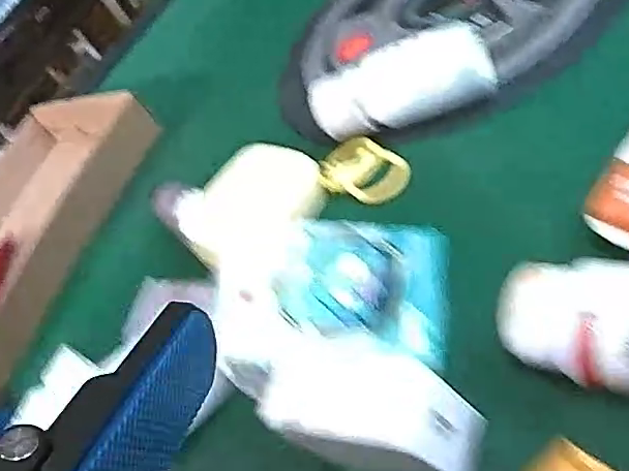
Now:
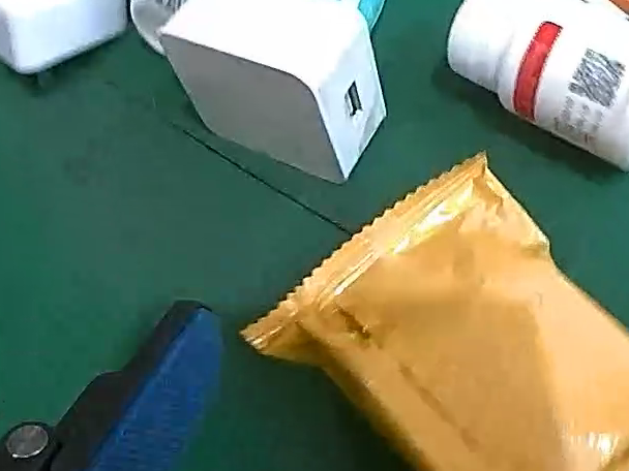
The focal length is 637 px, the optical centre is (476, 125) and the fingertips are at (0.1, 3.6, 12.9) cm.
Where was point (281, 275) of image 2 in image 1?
out of view
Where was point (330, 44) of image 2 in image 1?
[412, 407]
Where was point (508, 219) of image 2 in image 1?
out of view
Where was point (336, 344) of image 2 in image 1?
out of view
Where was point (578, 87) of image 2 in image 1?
out of view
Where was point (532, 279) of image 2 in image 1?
out of view
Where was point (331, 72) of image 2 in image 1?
[421, 427]
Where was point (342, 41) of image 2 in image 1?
[422, 402]
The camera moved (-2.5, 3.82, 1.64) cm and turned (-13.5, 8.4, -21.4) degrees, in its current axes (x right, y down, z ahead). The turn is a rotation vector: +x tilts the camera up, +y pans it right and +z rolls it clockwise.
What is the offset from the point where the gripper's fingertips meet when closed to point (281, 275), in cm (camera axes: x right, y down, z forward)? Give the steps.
Match in image 1: out of view, so can't triangulate
Depth ≈ 15.2 cm
Right of the camera ≈ -4.9 cm
Down from the camera ≈ 3.8 cm
Offset = (right, down, depth) − fingertips = (-4.9, 3.8, 15.2) − (0.1, 3.6, 12.9) = (-5.0, 0.2, 2.3) cm
Between the fingers? no
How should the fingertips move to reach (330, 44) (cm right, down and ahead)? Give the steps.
Match in image 1: (412, 407)
Lens distortion: too large to triangulate
Depth ≈ 14.0 cm
Right of the camera = (x − centre x) × depth / focal length = (330 − 476) × 14.0 / 637 = -3.2 cm
Down from the camera = (y − centre y) × depth / focal length = (44 − 125) × 14.0 / 637 = -1.8 cm
Offset = (right, down, depth) − fingertips = (-3.2, -1.8, 14.0) − (0.1, 3.6, 12.9) = (-3.3, -5.4, 1.1) cm
Between the fingers? no
